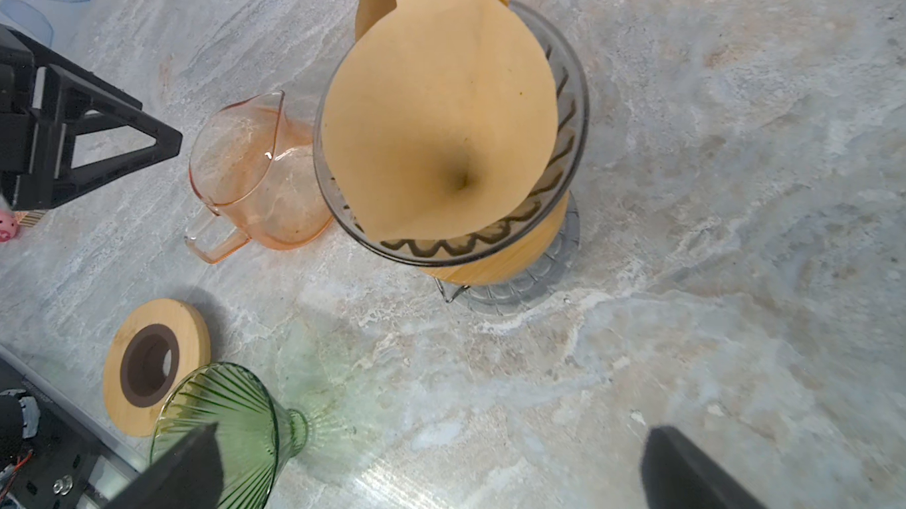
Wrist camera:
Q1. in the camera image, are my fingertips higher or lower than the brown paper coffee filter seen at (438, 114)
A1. lower

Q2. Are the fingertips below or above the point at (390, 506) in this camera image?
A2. above

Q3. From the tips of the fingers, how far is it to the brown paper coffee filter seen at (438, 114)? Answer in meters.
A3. around 0.151m

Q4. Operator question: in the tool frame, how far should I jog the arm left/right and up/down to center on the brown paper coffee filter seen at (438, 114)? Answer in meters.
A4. right: 0.004m, up: 0.023m

